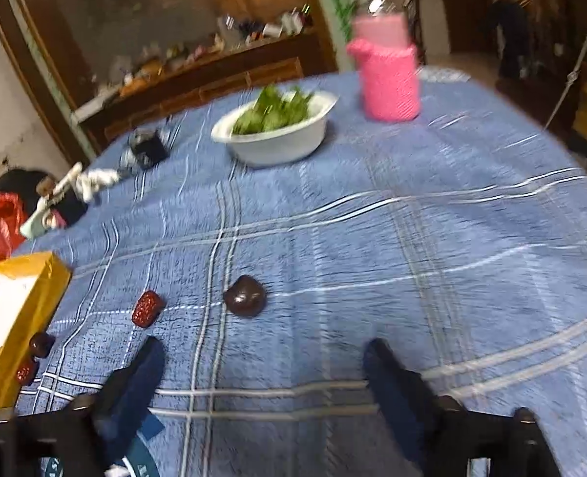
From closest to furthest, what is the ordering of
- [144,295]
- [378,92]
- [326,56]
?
1. [144,295]
2. [378,92]
3. [326,56]

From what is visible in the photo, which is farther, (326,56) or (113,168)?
(326,56)

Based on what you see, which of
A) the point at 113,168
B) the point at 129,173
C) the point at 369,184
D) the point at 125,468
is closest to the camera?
the point at 125,468

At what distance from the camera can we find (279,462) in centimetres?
12.4

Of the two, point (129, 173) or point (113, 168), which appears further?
point (113, 168)

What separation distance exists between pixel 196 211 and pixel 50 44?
1549 mm

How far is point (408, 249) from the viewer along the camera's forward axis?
211 millimetres

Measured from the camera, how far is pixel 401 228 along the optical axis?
22.5 centimetres

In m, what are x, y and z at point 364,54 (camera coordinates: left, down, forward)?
(-0.092, -0.224, 0.310)

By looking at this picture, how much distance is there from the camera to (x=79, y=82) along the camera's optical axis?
3.626 feet

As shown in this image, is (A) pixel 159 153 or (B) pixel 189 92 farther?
(B) pixel 189 92

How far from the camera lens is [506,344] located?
0.138m

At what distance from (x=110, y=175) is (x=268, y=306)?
1.238ft

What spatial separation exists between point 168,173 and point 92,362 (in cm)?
29.4

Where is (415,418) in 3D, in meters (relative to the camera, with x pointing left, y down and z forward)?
(-0.033, 0.046, 0.063)

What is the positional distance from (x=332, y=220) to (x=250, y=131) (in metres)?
0.164

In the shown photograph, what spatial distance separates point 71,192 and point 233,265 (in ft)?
1.190

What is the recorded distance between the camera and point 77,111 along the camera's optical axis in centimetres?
107.3

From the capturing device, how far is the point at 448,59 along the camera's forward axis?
2.999m

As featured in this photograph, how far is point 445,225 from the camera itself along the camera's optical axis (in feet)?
0.687

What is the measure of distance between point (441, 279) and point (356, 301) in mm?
62

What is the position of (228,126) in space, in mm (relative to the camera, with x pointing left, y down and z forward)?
(79, -144, 357)

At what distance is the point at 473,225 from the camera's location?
19.8 centimetres
